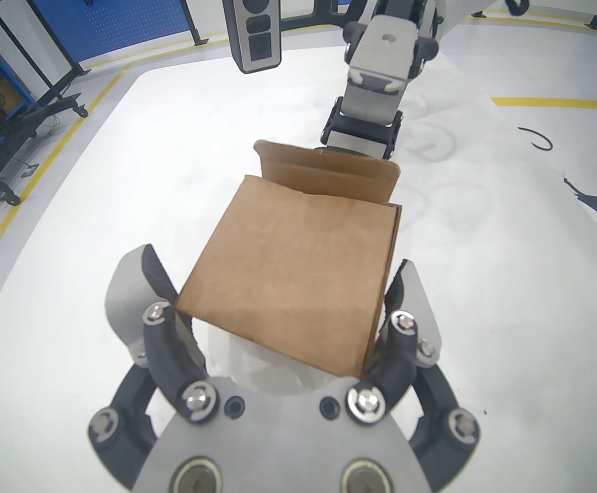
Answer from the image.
(1) Where along the depth axis is the blue perforated panel near column 117, row 24, counting from the camera? In cm, please. A rough figure will do. Number only.
Solution: 209
(2) Which is further off, the spot at column 136, row 167 or the spot at column 525, row 260?
Solution: spot at column 136, row 167
(3) Estimate depth: the spot at column 151, row 477. In cm, please. A rough figure will do. Number only.
Solution: 4
